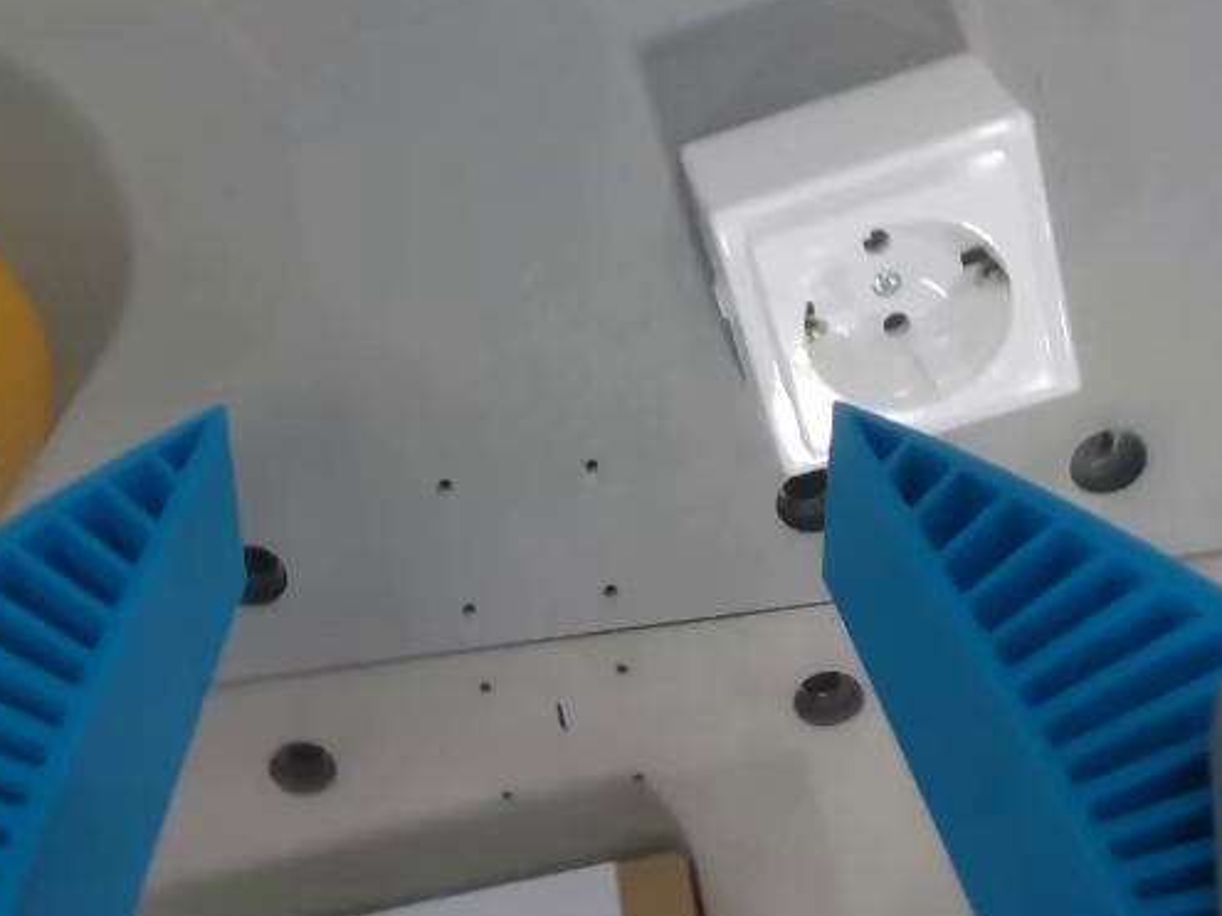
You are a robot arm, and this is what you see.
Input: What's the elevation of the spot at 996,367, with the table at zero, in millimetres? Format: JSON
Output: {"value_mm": 51}
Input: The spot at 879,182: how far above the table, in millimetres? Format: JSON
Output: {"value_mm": 48}
